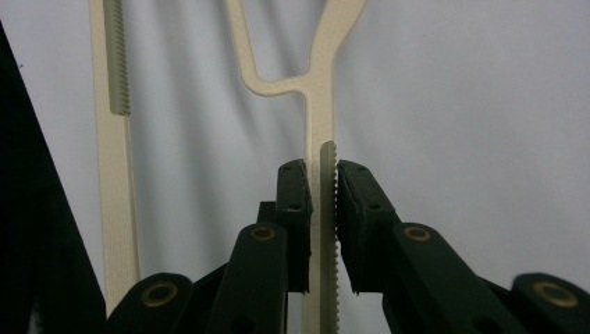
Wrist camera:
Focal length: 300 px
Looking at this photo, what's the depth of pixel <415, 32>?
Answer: It's roughly 161 millimetres from the lens.
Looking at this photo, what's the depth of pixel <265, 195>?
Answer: It's roughly 144 millimetres from the lens.
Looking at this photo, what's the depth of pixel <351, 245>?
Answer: It's roughly 80 millimetres from the lens.
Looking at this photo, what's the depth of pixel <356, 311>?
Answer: It's roughly 131 millimetres from the lens.
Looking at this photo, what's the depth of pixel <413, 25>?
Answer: It's roughly 162 millimetres from the lens.
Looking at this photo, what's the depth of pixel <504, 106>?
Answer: It's roughly 157 millimetres from the lens.
